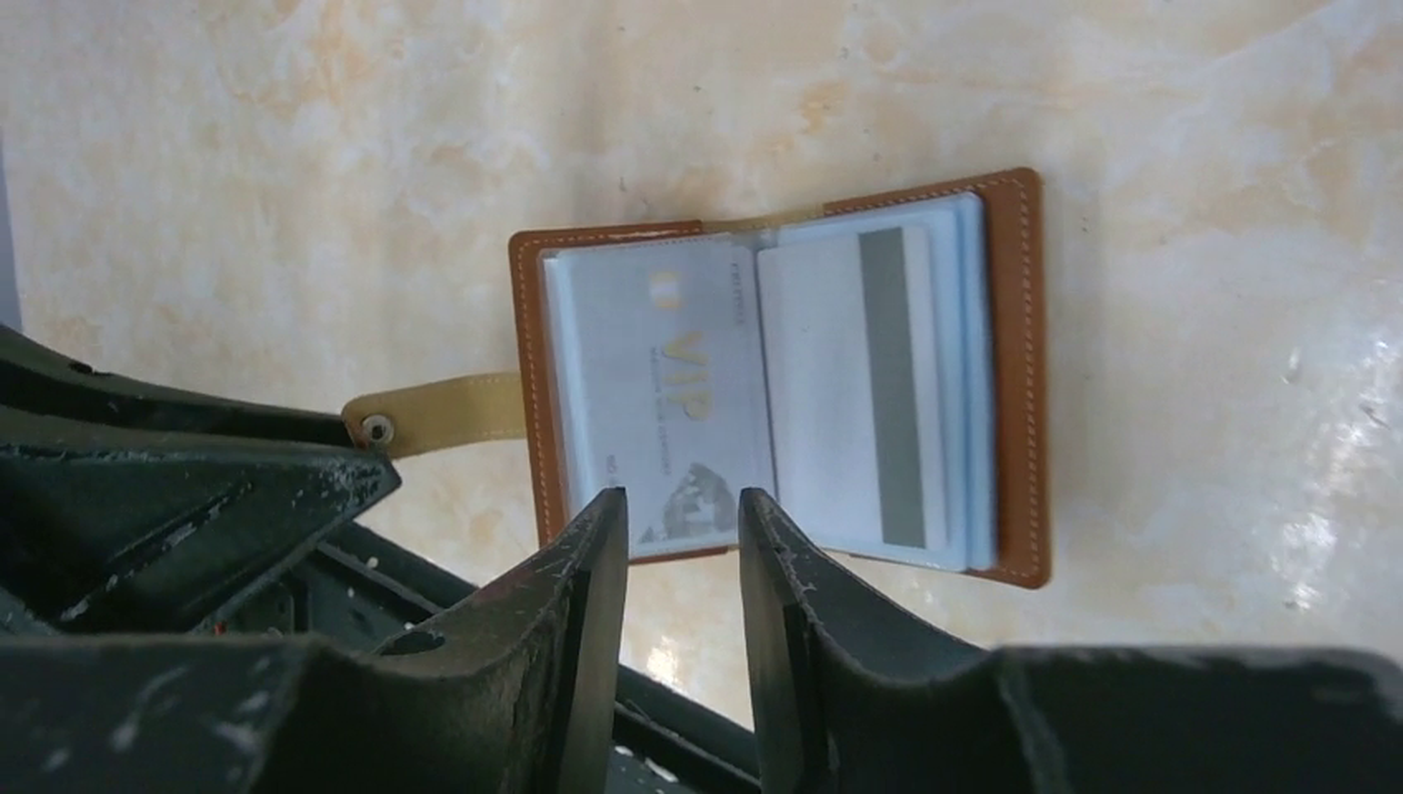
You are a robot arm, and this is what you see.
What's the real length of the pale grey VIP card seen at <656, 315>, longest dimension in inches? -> I'd put the pale grey VIP card seen at <656, 315> at 4 inches.
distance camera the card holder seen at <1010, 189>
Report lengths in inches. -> About 7 inches from the camera.
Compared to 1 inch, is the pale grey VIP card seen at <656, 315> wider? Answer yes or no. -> Yes
